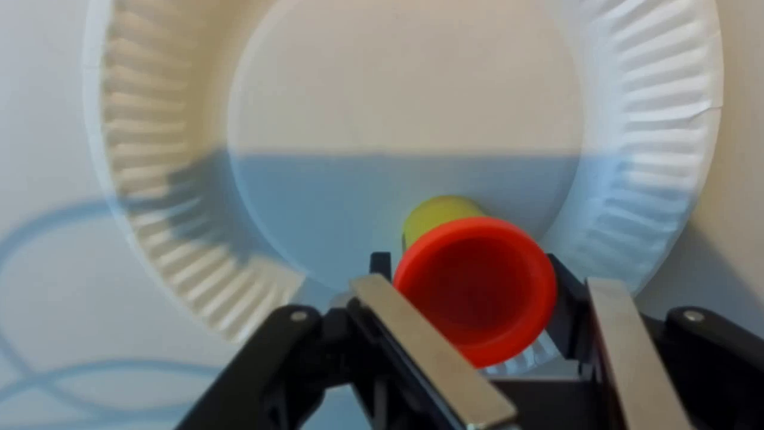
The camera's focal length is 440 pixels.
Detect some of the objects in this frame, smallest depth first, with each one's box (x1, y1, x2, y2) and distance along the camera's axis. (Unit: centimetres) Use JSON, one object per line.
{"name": "yellow-green object", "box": [403, 196, 486, 248], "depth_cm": 16.3}
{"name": "white paper plate", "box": [84, 0, 723, 342], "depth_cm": 17.3}

